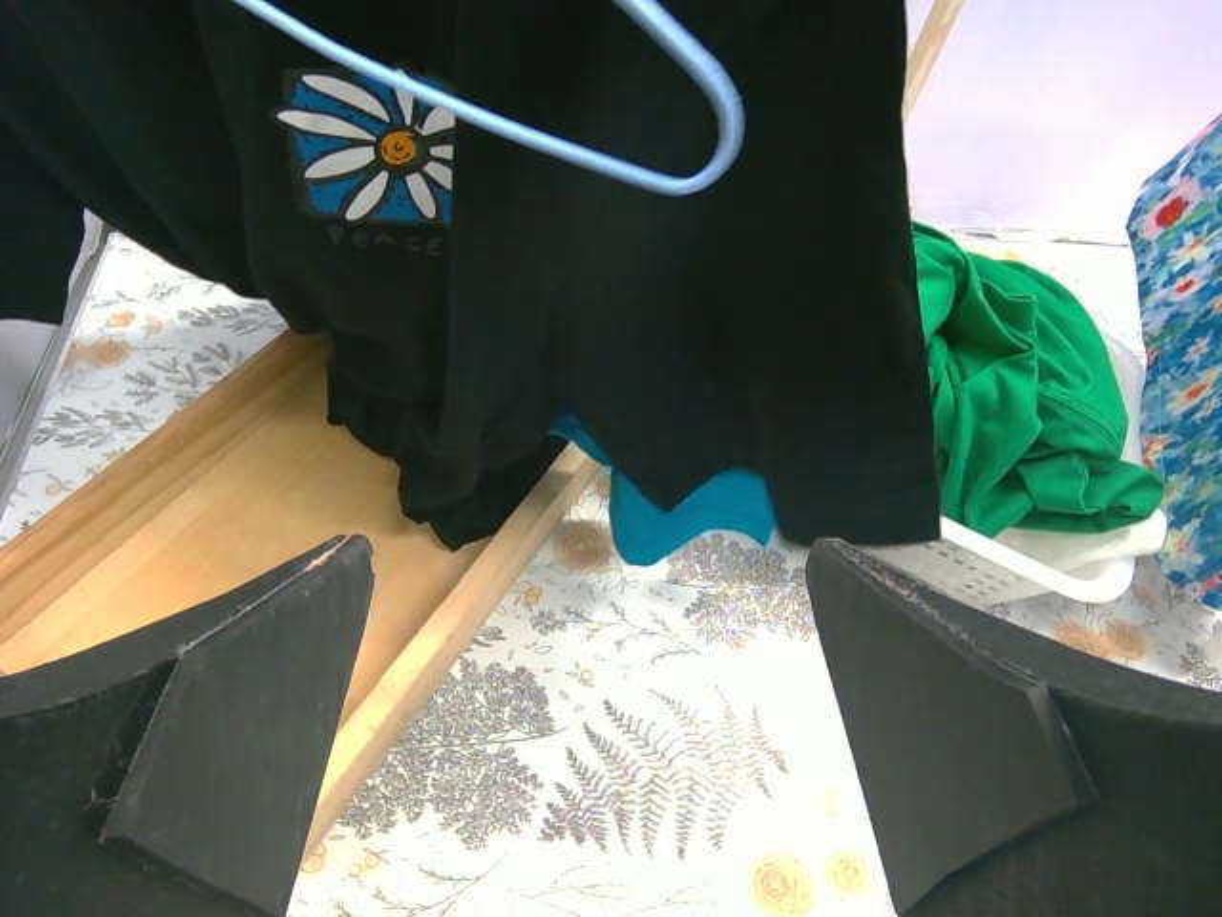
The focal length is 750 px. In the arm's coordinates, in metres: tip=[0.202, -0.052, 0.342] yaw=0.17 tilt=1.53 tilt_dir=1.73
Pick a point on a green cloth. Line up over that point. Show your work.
Green cloth: at (1028, 405)
Where the gripper would land: (492, 858)
Offset right in the picture: about 0.275 m
Offset up in the picture: about 0.209 m
Picture right, in the arm's axes = (cos(yaw), sin(yaw)) = (cos(0.17), sin(0.17)) = (0.986, 0.169)
Picture up, in the arm's axes = (-sin(yaw), cos(yaw)) = (-0.169, 0.986)
Move = offset right * picture right + offset up * picture up = 0.275 * (0.986, 0.169) + 0.209 * (-0.169, 0.986) = (0.236, 0.253) m
Target = tip + move = (0.202, -0.052) + (0.236, 0.253) = (0.438, 0.201) m
Length of the move = sqrt(0.236^2 + 0.253^2) = 0.346 m
Already lined up (within 0.02 m)? 0.346 >= 0.02, so no
